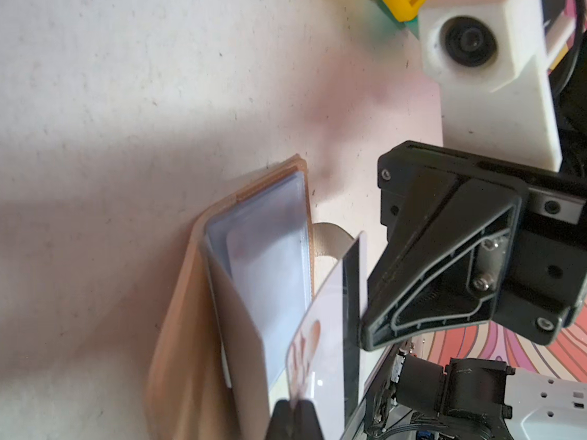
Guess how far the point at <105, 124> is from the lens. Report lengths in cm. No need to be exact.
Somewhere near 9 cm.
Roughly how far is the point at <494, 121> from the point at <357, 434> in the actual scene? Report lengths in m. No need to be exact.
Around 0.35 m.
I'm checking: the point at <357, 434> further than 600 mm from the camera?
no
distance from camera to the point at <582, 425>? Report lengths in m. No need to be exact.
The camera is 0.35 m from the point at <582, 425>.
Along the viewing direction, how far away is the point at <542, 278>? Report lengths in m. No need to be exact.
About 0.16 m from the camera.
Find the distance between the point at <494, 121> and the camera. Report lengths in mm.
Roughly 155 mm from the viewpoint.
